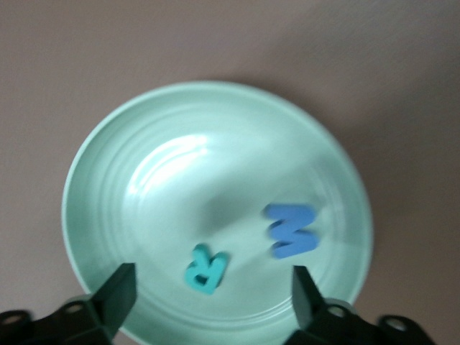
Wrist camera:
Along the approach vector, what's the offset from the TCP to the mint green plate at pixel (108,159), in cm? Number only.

2.9

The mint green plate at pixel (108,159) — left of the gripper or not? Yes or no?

yes

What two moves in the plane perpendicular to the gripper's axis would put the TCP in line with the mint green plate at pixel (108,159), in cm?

left by 7.3, up by 7.1

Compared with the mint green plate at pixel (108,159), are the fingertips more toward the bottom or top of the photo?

bottom

